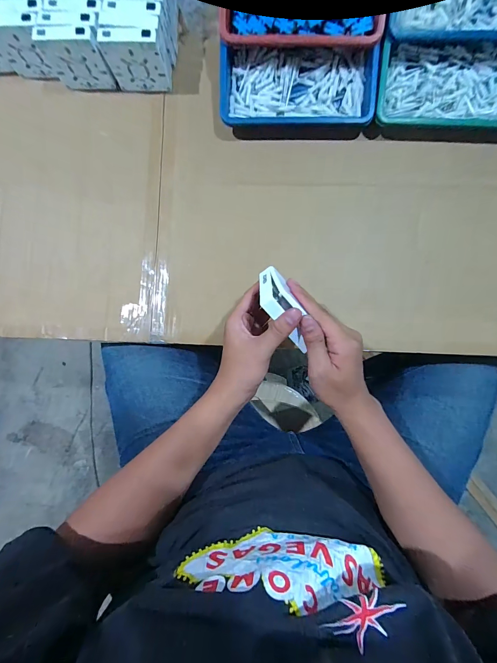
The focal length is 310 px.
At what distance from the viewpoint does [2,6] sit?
1.452ft

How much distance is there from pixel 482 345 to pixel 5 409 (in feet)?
5.252

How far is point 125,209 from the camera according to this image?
0.518 meters

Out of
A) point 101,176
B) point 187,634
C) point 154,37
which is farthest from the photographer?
point 101,176

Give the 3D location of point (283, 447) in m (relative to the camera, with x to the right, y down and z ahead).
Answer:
(0.050, 0.166, 0.437)

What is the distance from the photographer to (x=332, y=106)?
48.3 cm

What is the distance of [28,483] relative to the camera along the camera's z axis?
1213 mm

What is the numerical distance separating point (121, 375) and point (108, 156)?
372mm

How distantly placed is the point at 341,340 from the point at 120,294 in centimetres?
37.2

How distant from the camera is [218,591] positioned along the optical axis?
23.0 cm

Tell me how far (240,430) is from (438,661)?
0.305m

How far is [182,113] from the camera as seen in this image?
1.694 ft

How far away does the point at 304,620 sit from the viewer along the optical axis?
214mm

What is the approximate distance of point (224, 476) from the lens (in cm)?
38.5

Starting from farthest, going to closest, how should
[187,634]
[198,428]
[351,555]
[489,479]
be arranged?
1. [489,479]
2. [198,428]
3. [351,555]
4. [187,634]

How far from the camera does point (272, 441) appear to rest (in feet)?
1.472

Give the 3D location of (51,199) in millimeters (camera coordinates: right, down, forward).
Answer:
(-338, -226, 525)

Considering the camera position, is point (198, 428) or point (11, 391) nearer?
point (198, 428)

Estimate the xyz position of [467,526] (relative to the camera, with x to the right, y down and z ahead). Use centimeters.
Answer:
(24.1, 21.5, 33.8)

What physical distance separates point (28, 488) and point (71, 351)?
0.565 metres

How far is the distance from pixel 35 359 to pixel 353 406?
51.96 inches

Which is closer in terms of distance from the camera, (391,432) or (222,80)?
(391,432)

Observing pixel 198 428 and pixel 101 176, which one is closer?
pixel 198 428
